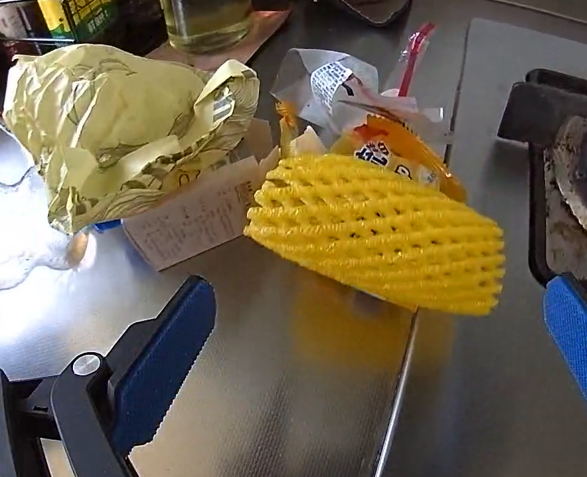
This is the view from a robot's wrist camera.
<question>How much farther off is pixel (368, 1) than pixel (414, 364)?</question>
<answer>165 millimeters.</answer>
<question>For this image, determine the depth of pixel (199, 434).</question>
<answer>165 millimeters.</answer>
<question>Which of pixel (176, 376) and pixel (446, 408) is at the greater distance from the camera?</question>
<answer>Pixel (446, 408).</answer>
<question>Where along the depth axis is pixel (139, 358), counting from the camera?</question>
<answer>81 millimeters.</answer>
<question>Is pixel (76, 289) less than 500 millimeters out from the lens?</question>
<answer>Yep.</answer>
